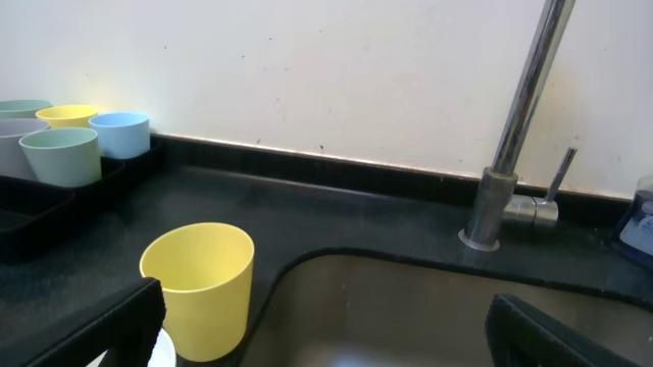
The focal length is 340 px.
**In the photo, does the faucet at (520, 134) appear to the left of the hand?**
No.

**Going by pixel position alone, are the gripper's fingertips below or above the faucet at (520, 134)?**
Below.

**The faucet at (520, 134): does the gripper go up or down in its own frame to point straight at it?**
Down.

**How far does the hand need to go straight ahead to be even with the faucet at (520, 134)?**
~279mm.

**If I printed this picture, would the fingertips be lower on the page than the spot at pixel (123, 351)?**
No.

